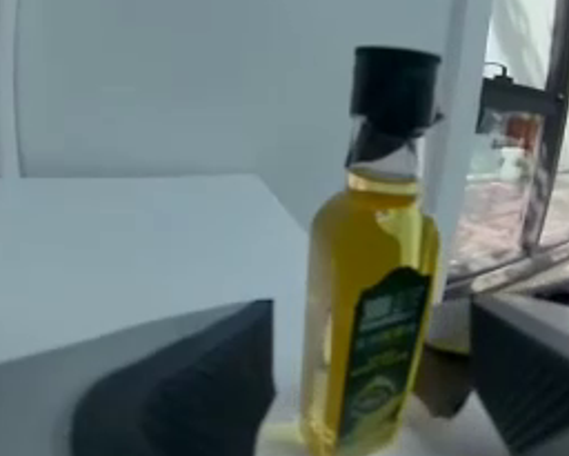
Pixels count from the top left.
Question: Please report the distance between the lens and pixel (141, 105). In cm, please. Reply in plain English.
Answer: The distance from the camera to pixel (141, 105) is 52 centimetres.

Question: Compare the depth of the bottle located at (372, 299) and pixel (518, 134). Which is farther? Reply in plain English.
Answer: Of the bottle located at (372, 299) and pixel (518, 134), the more distant from the viewpoint is pixel (518, 134).

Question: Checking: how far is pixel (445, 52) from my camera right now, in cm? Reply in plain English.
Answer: Pixel (445, 52) sits 60 centimetres from the camera.

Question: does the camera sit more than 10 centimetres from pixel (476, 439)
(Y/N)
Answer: Y

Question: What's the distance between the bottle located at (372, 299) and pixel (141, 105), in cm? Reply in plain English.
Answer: The straight-line distance between the bottle located at (372, 299) and pixel (141, 105) is 53 centimetres.

